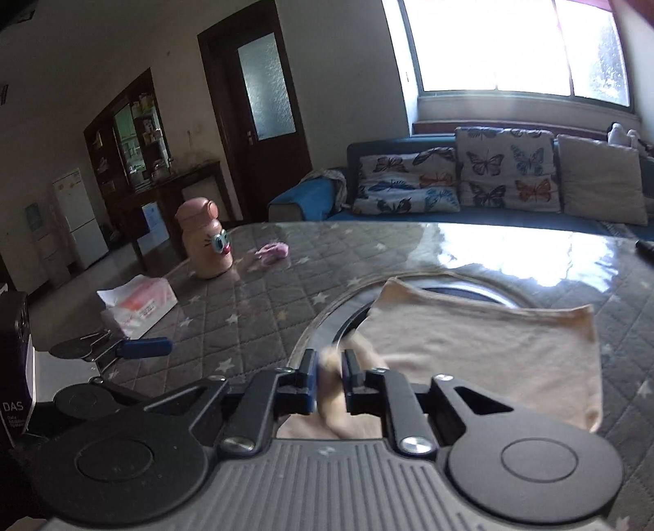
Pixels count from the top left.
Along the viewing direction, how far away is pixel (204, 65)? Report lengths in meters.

2.088m

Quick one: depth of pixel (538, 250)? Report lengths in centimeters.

42.7cm

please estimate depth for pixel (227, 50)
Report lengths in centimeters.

214.6cm

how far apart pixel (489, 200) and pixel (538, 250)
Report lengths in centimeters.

124.3cm

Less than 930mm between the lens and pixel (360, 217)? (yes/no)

No

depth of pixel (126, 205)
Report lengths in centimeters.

237.2cm

